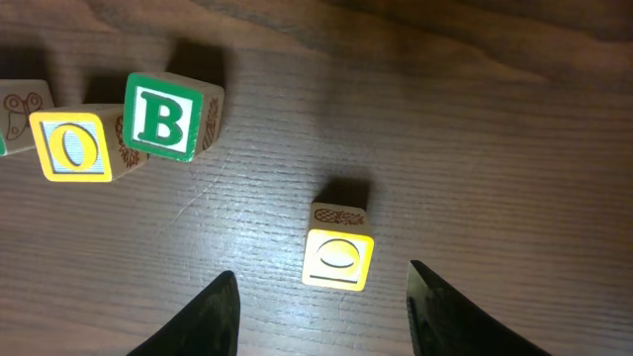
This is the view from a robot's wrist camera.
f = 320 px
Q1. If someone looked at this image through the back of the sheet, on which side of the green block at (172, 113) would they see the yellow block at (339, 251), right or left? Answer in JSON.
A1. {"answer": "left"}

Q2. If the green block at (172, 113) tows the yellow block at (339, 251) behind it, which way is the pair heading in the image, left or right? Answer in JSON.
A2. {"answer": "left"}

